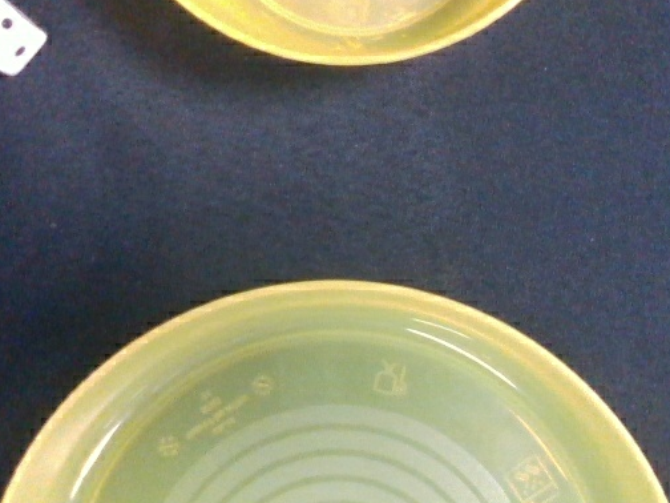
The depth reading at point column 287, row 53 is 18.9 centimetres.
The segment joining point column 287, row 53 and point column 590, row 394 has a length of 11.8 centimetres.
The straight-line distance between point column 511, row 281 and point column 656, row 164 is 5.2 centimetres.
